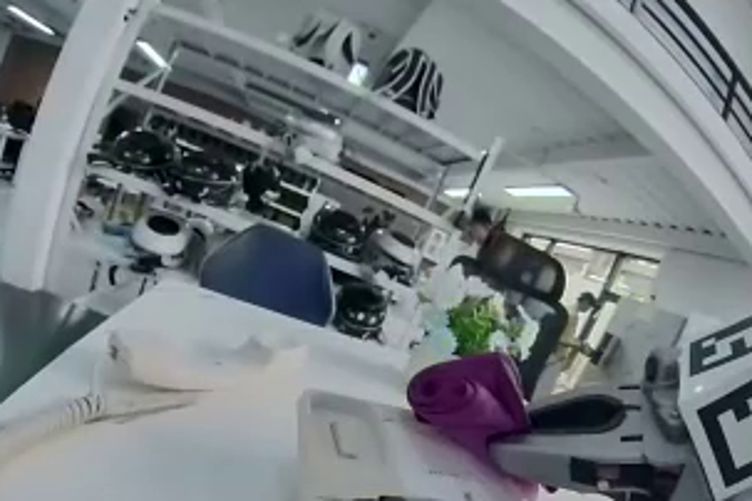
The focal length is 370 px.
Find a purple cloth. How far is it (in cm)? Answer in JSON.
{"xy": [472, 400], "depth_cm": 23.8}
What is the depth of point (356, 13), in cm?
257.1
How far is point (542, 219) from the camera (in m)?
4.571
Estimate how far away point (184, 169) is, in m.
1.601
